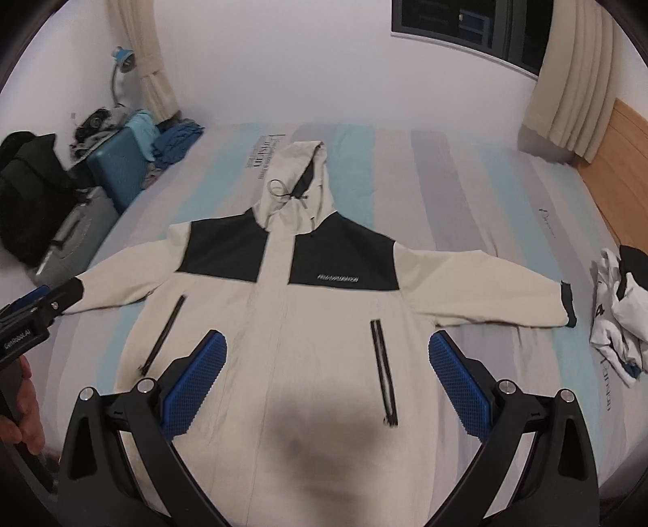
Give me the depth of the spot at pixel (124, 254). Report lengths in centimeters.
52.1 cm.
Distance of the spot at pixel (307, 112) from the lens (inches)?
35.0 in.
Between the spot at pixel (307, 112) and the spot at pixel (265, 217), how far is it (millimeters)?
604 mm.
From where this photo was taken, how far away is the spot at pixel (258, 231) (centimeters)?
55.2 cm.
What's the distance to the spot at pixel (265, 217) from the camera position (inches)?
22.5 in.
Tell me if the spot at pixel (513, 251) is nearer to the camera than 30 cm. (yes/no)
No.
